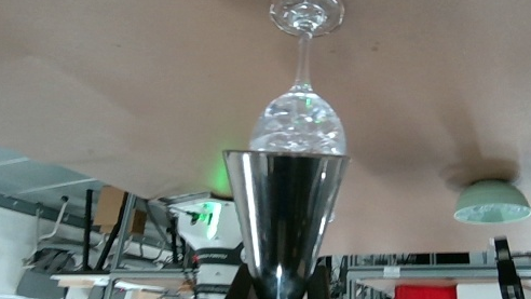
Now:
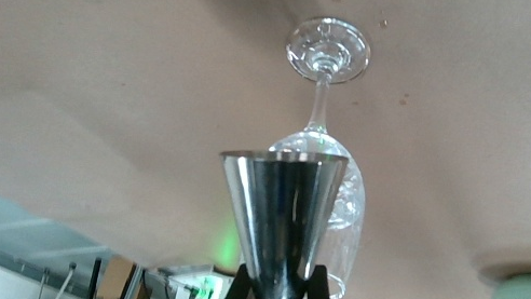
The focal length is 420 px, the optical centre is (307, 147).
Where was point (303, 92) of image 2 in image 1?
[286, 44]
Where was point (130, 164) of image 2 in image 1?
[128, 113]
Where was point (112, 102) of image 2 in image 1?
[109, 61]
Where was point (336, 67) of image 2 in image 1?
[314, 25]
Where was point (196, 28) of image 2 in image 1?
out of view
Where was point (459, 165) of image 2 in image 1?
[425, 97]
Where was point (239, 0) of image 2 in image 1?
out of view
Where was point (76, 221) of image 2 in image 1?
[78, 164]
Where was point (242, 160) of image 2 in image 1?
moved
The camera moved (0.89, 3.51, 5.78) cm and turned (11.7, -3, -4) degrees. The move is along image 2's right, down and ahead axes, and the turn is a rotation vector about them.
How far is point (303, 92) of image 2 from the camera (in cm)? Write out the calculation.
Same point in image 1: (286, 44)
Lens distortion: small
Without the rotation = (286, 44) rotated by (-11.7, 3, 4) degrees = (312, 131)
Shift in y = 131 - 92 = 39 px
Pixels from centre = 131 - 147 = -16 px
Depth = (focal length × move down - pixels from centre × move ahead) / shift = (420 × 3.51 - (-16) × 5.78) / 39 = (1474.2 - (-92.48)) / 39 = 1566.68 / 39 = 40.2 cm
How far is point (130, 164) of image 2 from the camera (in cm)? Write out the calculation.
Same point in image 1: (128, 113)
Lens distortion: small
Without the rotation = (128, 113) rotated by (-11.7, 3, 4) degrees = (153, 187)
Shift in x = 153 - 130 = 23 px
Pixels from centre = 153 - 307 = -154 px
Depth = (focal length × move right - pixels from centre × move ahead) / shift = (420 × 0.89 - (-154) × 5.78) / 23 = (373.8 - (-890.12)) / 23 = 1263.92 / 23 = 55.0 cm
